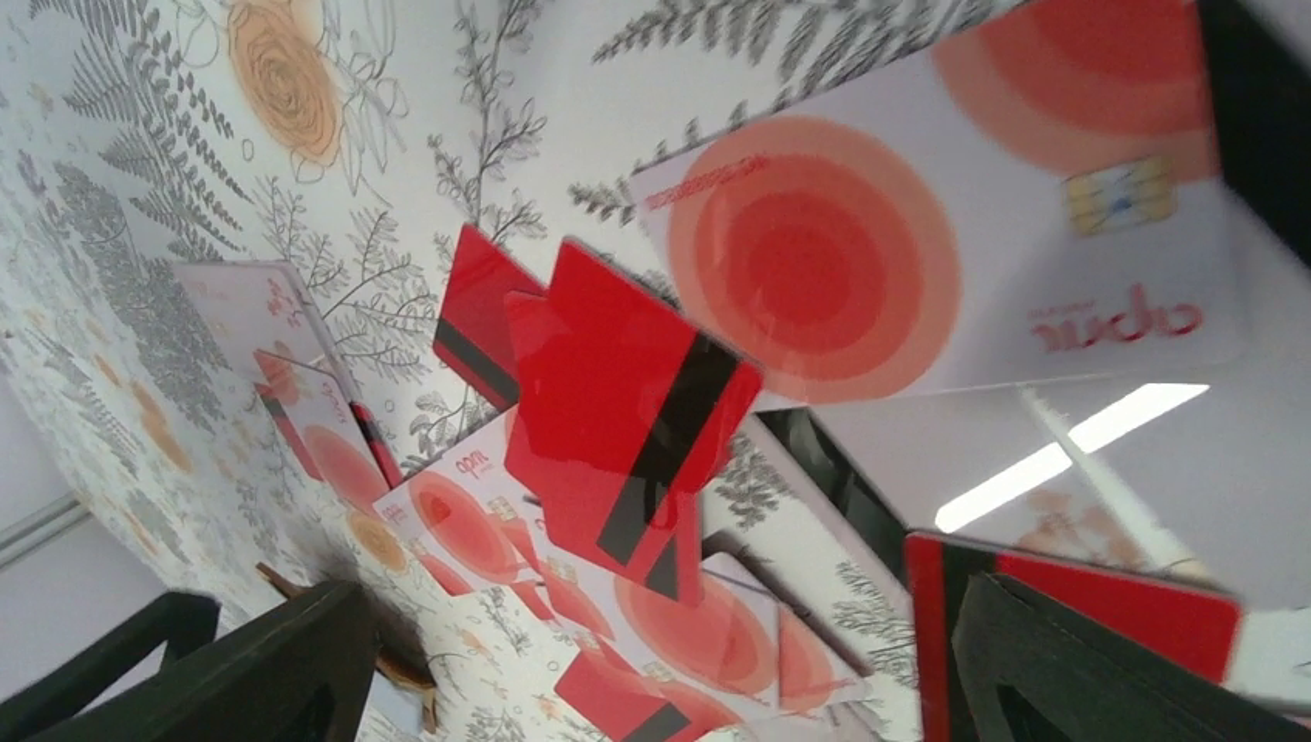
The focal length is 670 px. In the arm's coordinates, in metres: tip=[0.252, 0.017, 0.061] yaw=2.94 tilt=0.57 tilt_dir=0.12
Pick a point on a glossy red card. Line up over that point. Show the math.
Glossy red card: at (639, 393)
Spot straight below the gripper: (816, 410)
Offset right in the picture ~ -0.042 m
Offset up in the picture ~ -0.011 m, after correcting for the viewing angle (in raw pixels, the point is above the landing spot)
Picture right, in the arm's axes = (cos(yaw), sin(yaw)) = (cos(2.94), sin(2.94)) = (-0.980, 0.200)
Picture up, in the arm's axes = (-sin(yaw), cos(yaw)) = (-0.200, -0.980)
Move = offset right * picture right + offset up * picture up = -0.042 * (-0.980, 0.200) + (-0.011) * (-0.200, -0.980) = (0.043, 0.002) m
New position = tip + move = (0.252, 0.017) + (0.043, 0.002) = (0.295, 0.019) m
Length of the move = sqrt(0.043**2 + 0.002**2) = 0.043 m
Lined up to begin with (within 0.02 m)? 0.043 >= 0.02, so no
